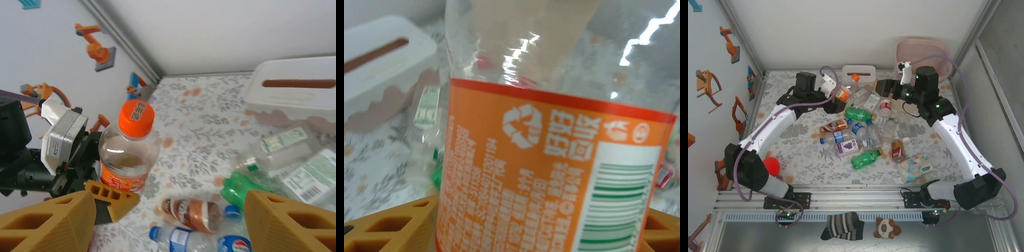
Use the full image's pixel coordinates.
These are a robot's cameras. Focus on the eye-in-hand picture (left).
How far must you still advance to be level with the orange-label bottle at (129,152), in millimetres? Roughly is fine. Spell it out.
Ninety-nine millimetres.
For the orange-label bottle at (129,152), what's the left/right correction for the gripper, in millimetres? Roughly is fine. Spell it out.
Thirty-eight millimetres left.
